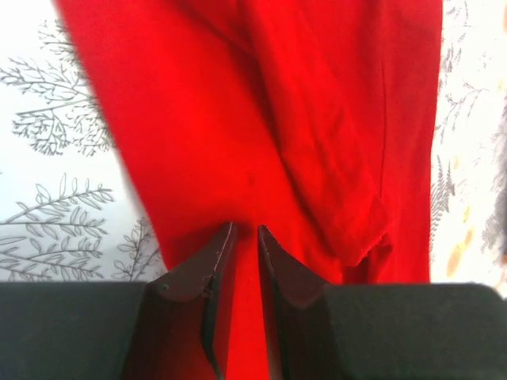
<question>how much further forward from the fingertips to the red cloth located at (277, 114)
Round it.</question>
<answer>0.04 metres.</answer>
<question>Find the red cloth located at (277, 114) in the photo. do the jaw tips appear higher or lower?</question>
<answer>Lower.</answer>
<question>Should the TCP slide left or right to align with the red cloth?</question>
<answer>Right.</answer>
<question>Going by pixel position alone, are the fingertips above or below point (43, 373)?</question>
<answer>Above.</answer>
